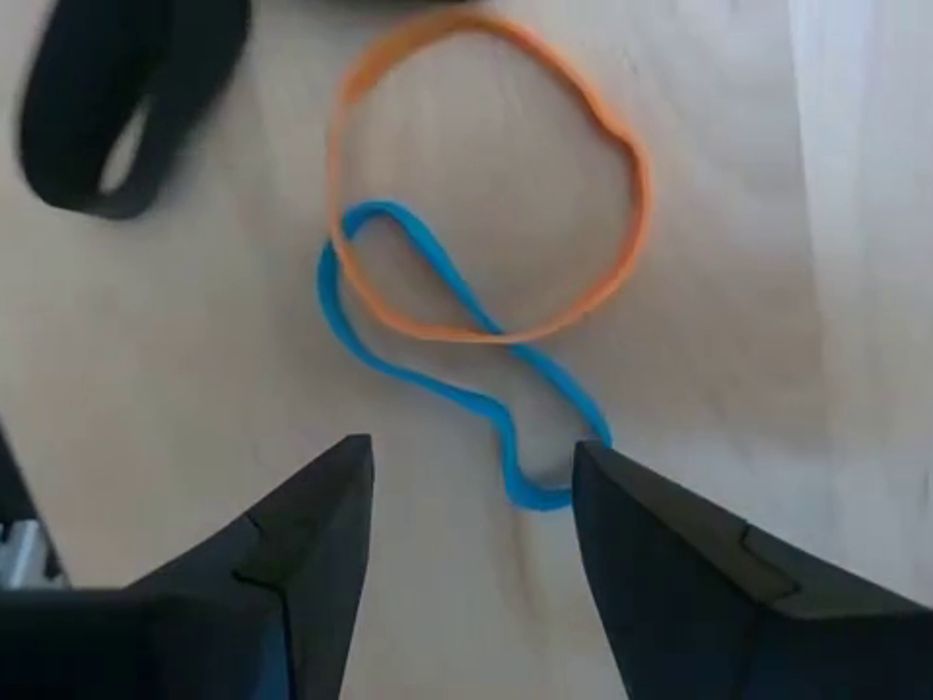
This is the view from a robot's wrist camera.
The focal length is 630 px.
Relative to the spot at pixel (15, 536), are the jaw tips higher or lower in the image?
higher
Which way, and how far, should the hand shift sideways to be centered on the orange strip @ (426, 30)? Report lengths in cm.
left 1.0 cm
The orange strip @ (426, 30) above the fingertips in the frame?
yes
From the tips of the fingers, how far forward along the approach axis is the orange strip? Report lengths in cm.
2.9 cm
